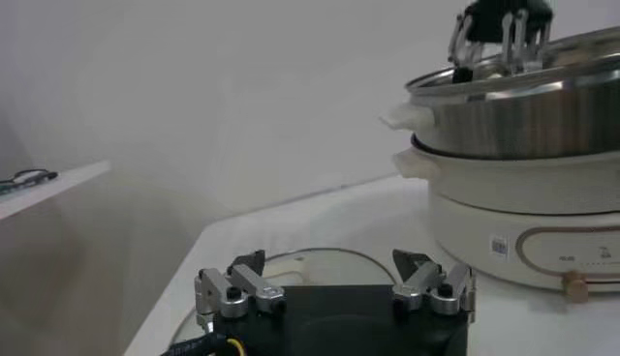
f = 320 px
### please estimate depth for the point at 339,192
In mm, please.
722

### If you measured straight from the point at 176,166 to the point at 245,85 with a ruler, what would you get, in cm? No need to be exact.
24

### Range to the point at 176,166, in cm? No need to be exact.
71

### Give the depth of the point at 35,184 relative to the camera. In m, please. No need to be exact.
0.53

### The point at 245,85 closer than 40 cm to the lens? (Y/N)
N.

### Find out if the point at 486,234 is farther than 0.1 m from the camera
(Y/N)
Y.

